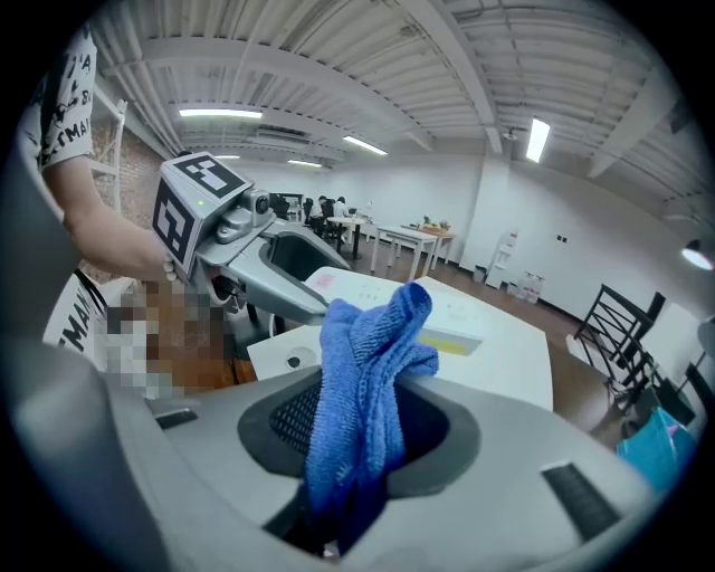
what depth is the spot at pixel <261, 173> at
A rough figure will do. about 433 cm
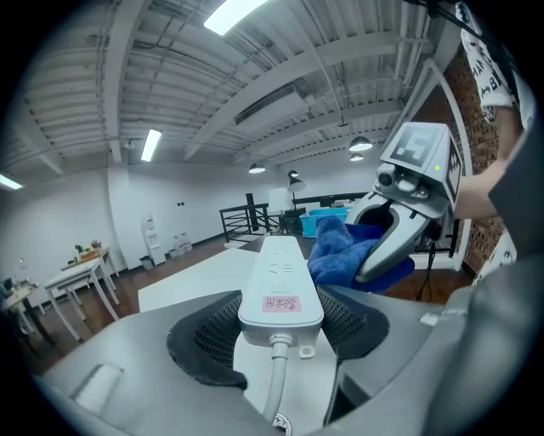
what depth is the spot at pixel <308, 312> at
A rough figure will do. about 8 cm
